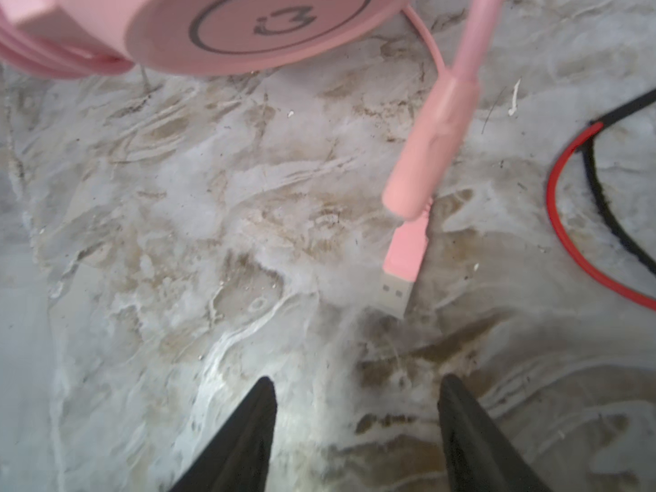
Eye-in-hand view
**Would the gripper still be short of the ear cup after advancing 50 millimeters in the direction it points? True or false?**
False.

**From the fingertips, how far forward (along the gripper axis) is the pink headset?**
21 millimeters.

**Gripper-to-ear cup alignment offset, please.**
Left: 27 millimeters and up: 97 millimeters.

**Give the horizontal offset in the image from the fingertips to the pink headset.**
Left: 66 millimeters.

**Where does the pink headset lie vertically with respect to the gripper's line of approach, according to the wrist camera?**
Up: 95 millimeters.

